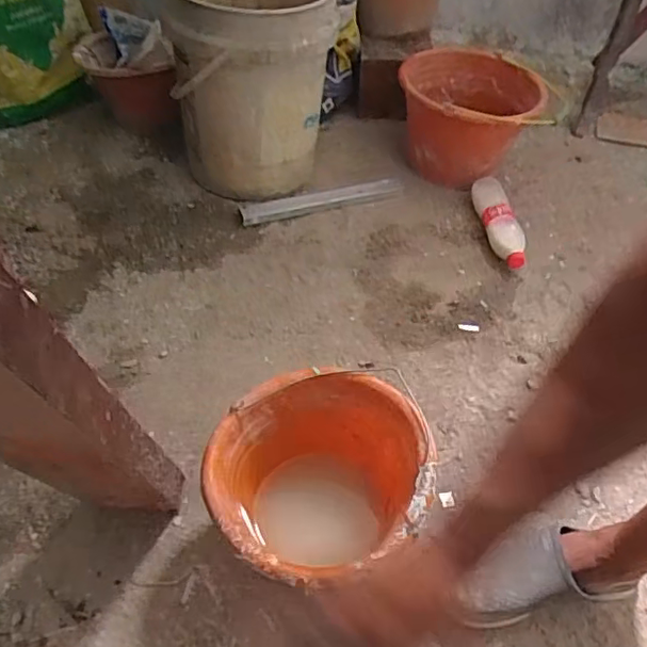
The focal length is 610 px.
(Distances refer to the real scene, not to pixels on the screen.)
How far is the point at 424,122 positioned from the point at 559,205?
0.34 meters

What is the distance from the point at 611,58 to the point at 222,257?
1060mm

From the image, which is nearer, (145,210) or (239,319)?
(239,319)

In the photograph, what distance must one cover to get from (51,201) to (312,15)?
0.62m

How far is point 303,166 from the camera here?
49.67 inches

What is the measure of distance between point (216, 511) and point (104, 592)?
222mm

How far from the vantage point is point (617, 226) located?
126.6 centimetres

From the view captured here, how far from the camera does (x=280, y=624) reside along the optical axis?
71.1 centimetres

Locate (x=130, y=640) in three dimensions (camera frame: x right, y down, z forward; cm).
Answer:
(-21.8, 35.9, 69.0)

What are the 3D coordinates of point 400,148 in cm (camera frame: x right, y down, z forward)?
(18.0, -41.0, 143.9)

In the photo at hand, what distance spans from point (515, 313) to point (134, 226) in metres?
0.73

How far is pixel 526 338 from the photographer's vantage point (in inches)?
40.93

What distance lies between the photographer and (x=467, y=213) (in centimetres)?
128.4

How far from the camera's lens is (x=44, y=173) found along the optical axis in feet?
4.29

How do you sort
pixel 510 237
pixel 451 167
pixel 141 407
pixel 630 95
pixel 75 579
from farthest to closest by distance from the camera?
1. pixel 630 95
2. pixel 451 167
3. pixel 510 237
4. pixel 141 407
5. pixel 75 579

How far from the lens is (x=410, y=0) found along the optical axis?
145.1cm

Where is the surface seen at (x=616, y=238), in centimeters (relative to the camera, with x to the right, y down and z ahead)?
(59.7, -17.3, 124.1)

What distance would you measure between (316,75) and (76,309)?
590mm

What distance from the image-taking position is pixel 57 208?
1.20 metres

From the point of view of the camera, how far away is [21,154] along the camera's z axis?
1.35 meters

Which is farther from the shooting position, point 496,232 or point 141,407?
point 496,232

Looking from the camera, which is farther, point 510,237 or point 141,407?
point 510,237

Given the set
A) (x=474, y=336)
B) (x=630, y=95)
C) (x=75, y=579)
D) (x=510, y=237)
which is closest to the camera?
(x=75, y=579)
